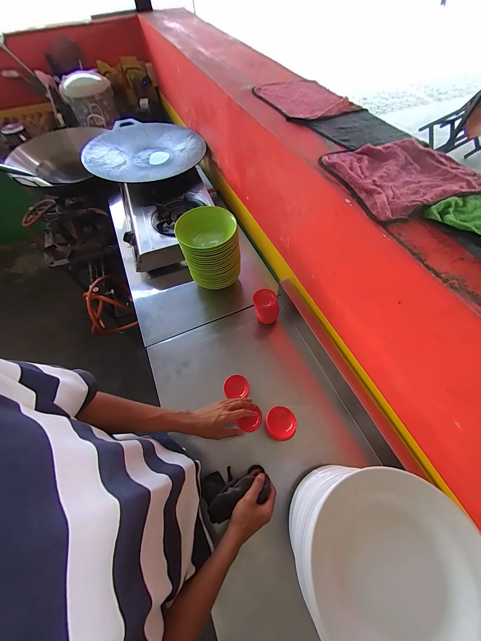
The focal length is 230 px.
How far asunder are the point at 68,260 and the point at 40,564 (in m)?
1.26

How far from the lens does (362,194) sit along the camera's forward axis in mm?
423

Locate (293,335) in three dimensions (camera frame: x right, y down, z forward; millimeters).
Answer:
(186, 54, 815)

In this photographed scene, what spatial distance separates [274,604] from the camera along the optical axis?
18.38 inches

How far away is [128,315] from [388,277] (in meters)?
1.62

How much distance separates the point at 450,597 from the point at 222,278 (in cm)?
73.5

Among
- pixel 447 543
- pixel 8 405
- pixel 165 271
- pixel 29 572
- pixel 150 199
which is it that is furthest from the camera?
pixel 150 199

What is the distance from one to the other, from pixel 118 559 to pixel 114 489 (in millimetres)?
62

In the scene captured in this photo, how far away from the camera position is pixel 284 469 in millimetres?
580

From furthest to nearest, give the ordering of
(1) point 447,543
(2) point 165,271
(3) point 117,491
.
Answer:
1. (2) point 165,271
2. (1) point 447,543
3. (3) point 117,491

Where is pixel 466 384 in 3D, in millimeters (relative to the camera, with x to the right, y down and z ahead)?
(331, 94, 338)

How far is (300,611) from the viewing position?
0.45 m

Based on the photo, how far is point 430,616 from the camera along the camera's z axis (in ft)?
0.89

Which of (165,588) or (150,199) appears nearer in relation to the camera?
(165,588)

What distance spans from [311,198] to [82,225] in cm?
145.2

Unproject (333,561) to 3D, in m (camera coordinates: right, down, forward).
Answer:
(0.125, 0.323, 0.309)

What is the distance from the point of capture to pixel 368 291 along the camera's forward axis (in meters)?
0.45

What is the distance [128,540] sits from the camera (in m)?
0.25

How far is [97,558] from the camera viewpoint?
0.701 ft

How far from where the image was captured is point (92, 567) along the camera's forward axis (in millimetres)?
207

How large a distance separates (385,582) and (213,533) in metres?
0.35

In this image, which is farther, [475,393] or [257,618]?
[257,618]

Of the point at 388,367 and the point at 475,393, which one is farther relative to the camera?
the point at 388,367
